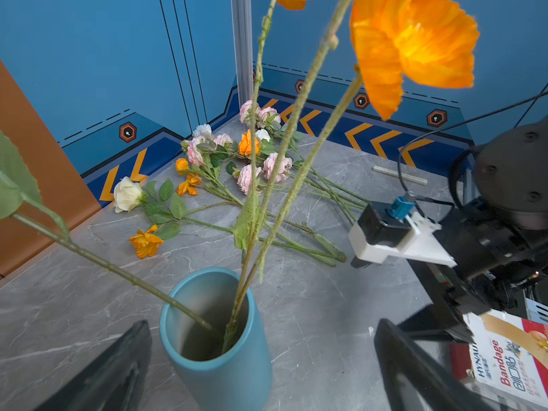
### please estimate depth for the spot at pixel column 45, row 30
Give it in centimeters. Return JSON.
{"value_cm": 35.9}

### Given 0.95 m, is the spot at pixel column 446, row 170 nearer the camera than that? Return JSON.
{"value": true}

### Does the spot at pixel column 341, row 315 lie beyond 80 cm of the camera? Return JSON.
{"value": false}

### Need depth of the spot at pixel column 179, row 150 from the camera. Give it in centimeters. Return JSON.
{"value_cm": 69.1}

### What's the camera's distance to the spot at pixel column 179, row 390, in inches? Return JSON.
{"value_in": 12.3}

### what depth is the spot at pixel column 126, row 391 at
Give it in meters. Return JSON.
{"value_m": 0.078}

